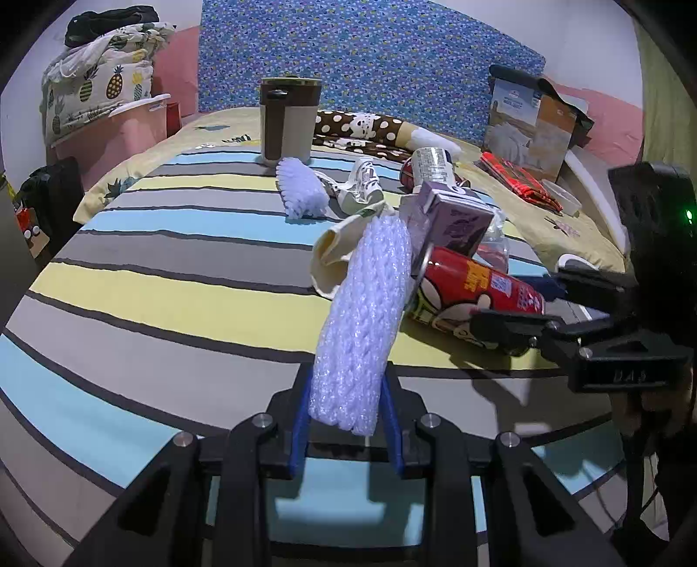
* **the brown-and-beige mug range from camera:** 29 centimeters
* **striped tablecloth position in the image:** x=153, y=305
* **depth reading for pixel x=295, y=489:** 9 centimeters
